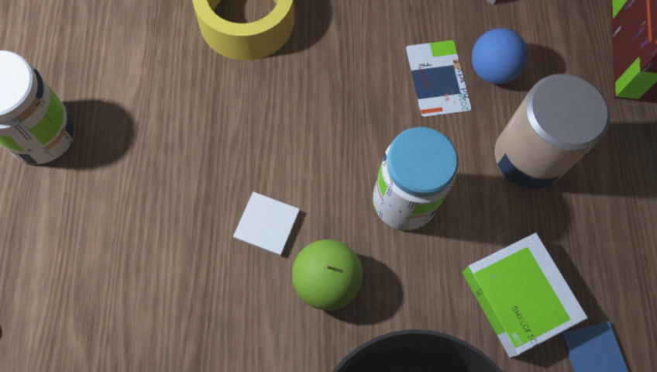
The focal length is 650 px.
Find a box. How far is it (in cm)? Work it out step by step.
Location: (524, 295)
Edge pixels: (499, 250), (549, 338)
Apparent span = √((549 − 499)² + (338 − 250)²) = 101 px
Actual span ≈ 8.8 cm
Distance = focal length × actual span / apparent span = 650 × 8.8 / 101 = 56.6 cm
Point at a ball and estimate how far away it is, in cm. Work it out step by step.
Location: (500, 56)
Edge pixels: (472, 55), (527, 55)
Apparent span = 527 − 472 = 55 px
Actual span ≈ 5.4 cm
Distance = focal length × actual span / apparent span = 650 × 5.4 / 55 = 63.8 cm
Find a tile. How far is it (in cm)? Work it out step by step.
Location: (266, 224)
Edge pixels: (242, 214), (290, 233)
Apparent span = √((290 − 242)² + (233 − 214)²) = 52 px
Actual span ≈ 5.0 cm
Distance = focal length × actual span / apparent span = 650 × 5.0 / 52 = 62.5 cm
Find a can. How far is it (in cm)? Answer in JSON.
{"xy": [552, 131], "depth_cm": 56.0}
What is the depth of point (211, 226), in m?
0.64
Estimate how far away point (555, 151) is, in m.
0.57
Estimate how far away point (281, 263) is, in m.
0.62
